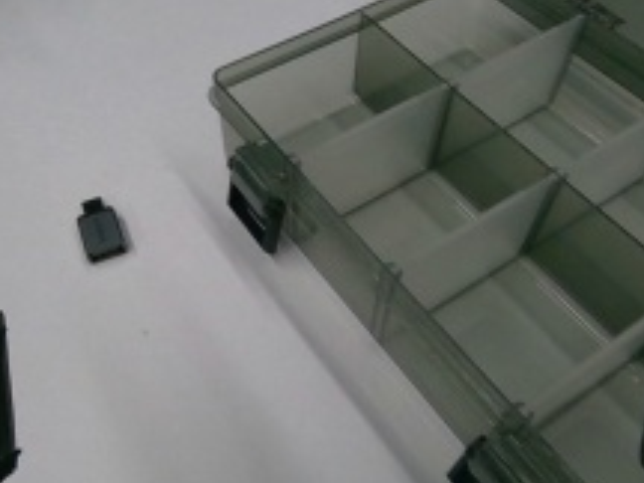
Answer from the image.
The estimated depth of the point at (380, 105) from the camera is 26.3 centimeters.
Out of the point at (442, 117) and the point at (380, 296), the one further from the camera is the point at (442, 117).
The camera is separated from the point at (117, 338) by 20.8 centimeters.
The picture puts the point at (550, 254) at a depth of 22.0 centimeters.
